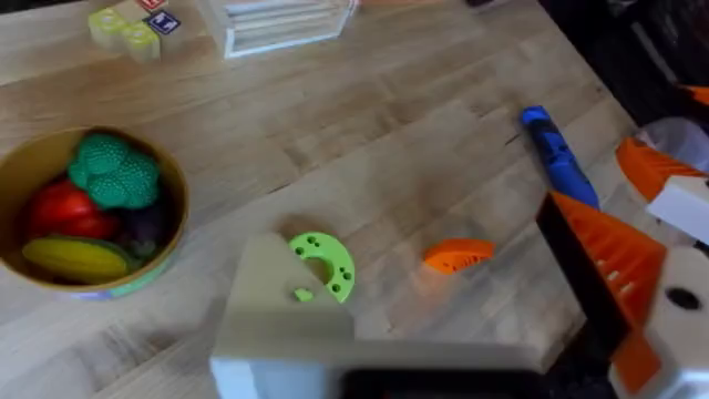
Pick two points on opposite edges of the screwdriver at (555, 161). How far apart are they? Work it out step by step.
Physical span ≈ 5.6 cm
Opposite edges: (543, 169), (572, 152)
Span in the image = √((572 - 543)² + (169 - 152)²) = 34 px
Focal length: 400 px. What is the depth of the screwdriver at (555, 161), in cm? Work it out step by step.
Distance = focal length · physical span / span in the image = 400 · 5.6 / 34 = 65.9 cm
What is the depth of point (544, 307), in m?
0.582
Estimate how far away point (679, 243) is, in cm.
78.1
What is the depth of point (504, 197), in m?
0.654
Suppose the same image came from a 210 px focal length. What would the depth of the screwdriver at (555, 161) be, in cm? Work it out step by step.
Distance = focal length · physical span / span in the image = 210 · 5.6 / 34 = 34.6 cm
